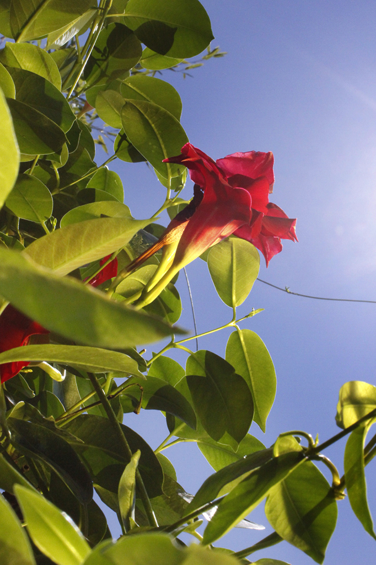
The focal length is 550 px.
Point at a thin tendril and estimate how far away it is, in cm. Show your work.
Location: (192, 306)
Endpoints: (184, 266), (197, 350)
Size in pixels = √((197 - 184)² + (350 - 266)²) = 85 px
Actual size ≈ 4.6 cm
Depth = focal length × actual size / size in pixels = 550 × 4.6 / 85 = 29.8 cm
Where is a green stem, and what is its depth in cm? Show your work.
Location: (124, 447)
Endpoints: (93, 373), (156, 526)
Size in pixels = √((156 - 93)² + (526 - 373)²) = 165 px
Actual size ≈ 6.0 cm
Depth = focal length × actual size / size in pixels = 550 × 6.0 / 165 = 20.0 cm
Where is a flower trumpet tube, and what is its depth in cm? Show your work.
Location: (219, 213)
Endpoints: (137, 304), (272, 169)
Size in pixels = √((272 - 137)² + (304 - 169)²) = 191 px
Actual size ≈ 7.7 cm
Depth = focal length × actual size / size in pixels = 550 × 7.7 / 191 = 22.2 cm
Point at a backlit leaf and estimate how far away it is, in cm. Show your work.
Location: (254, 370)
Endpoints: (240, 329), (264, 431)
Size in pixels = √((264 - 240)² + (431 - 329)²) = 105 px
Actual size ≈ 4.6 cm
Depth = focal length × actual size / size in pixels = 550 × 4.6 / 105 = 24.1 cm
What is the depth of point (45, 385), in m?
0.257
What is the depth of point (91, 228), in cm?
14.0
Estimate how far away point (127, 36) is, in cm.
28.0
